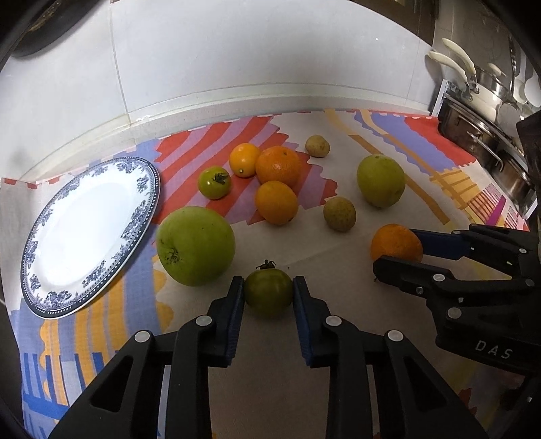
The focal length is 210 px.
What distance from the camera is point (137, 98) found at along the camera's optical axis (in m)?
0.205

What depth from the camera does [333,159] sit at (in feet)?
0.777

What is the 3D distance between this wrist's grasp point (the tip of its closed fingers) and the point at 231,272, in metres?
0.028

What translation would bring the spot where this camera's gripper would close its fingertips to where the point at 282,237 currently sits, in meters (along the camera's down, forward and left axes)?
(-0.029, 0.031, -0.012)

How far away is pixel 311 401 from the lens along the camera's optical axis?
0.087 m

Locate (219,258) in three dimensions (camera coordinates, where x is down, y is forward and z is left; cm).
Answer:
(1.6, 11.5, 2.7)

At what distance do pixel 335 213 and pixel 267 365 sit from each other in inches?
4.68

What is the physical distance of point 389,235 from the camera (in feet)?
0.405

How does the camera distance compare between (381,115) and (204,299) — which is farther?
(381,115)

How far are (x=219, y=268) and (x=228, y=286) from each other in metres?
0.023

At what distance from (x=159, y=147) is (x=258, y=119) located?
0.503ft

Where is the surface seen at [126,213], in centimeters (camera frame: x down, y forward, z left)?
(-1.5, 16.6, 13.6)

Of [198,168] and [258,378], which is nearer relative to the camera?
[258,378]

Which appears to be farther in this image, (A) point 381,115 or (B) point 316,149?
(A) point 381,115

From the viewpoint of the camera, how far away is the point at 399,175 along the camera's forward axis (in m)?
0.158

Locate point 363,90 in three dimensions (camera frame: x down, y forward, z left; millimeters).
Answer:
(-284, 321, -194)

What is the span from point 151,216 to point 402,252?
19.1cm

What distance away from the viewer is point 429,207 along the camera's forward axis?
0.633ft

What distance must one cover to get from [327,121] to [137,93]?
0.299m

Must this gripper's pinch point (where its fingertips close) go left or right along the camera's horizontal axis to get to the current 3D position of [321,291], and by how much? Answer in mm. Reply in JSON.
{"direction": "right", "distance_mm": 36}

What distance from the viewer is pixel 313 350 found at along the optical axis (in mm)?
66

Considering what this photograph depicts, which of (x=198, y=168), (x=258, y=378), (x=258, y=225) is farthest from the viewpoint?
(x=198, y=168)

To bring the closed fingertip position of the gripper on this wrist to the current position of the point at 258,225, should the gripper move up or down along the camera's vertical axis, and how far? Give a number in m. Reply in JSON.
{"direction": "up", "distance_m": 0.038}

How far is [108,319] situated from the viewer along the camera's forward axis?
0.109 meters

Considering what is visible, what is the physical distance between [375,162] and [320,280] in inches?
4.51

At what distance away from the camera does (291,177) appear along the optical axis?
0.179m

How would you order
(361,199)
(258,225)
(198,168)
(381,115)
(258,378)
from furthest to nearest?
(381,115), (198,168), (361,199), (258,225), (258,378)
